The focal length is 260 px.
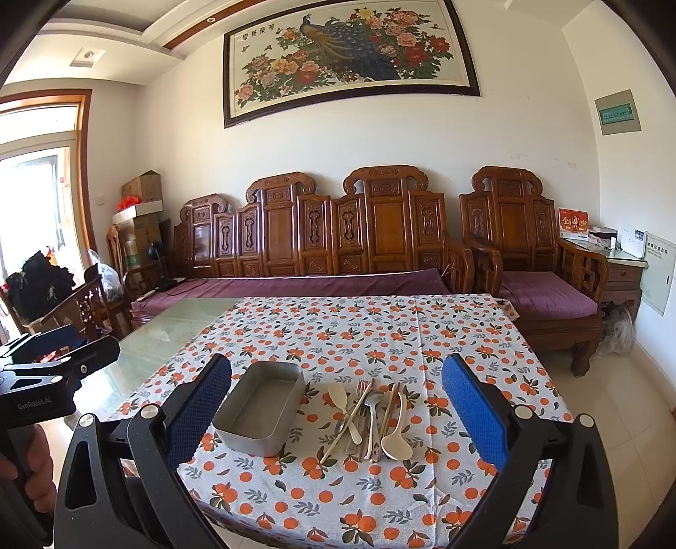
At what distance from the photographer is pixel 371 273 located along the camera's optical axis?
1.558 metres

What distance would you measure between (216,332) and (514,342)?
899 mm

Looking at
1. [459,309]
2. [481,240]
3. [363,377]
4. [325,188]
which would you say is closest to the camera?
[363,377]

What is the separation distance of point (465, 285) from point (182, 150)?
2290 millimetres

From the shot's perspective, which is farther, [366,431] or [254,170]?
[254,170]

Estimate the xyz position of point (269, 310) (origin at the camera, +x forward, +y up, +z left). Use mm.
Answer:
(921, -91, 244)

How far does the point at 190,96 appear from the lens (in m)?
1.536

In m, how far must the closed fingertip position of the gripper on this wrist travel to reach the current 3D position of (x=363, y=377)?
0.445

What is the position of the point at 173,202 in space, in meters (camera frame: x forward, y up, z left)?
(1.897, 0.728, 1.445)

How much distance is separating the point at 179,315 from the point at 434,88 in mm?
1878

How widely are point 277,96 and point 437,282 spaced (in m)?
1.599

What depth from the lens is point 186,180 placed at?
70.98 inches

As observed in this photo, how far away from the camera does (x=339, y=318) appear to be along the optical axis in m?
0.819

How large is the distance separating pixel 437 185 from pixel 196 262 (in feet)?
6.113

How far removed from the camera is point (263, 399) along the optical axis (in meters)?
0.492

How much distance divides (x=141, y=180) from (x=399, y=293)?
223.1 centimetres

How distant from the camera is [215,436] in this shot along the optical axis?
0.390 m

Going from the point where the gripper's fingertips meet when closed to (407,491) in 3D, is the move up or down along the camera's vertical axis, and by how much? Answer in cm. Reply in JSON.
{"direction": "down", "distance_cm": 25.7}

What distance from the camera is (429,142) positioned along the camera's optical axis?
135.9 cm

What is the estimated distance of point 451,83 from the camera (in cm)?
115.6

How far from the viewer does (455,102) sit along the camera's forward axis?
3.997ft

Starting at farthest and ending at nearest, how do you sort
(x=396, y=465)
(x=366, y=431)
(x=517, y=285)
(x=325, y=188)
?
1. (x=325, y=188)
2. (x=517, y=285)
3. (x=366, y=431)
4. (x=396, y=465)

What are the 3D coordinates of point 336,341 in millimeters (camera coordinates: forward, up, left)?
(690, -151, 1)

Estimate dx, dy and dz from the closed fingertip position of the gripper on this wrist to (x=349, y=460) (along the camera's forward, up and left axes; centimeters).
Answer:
(21.3, -24.0, -1.9)

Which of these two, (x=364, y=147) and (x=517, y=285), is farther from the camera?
(x=364, y=147)

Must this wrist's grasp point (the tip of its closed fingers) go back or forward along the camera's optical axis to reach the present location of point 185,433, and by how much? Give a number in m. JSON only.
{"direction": "back", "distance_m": 0.060}

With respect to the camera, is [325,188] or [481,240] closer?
[481,240]
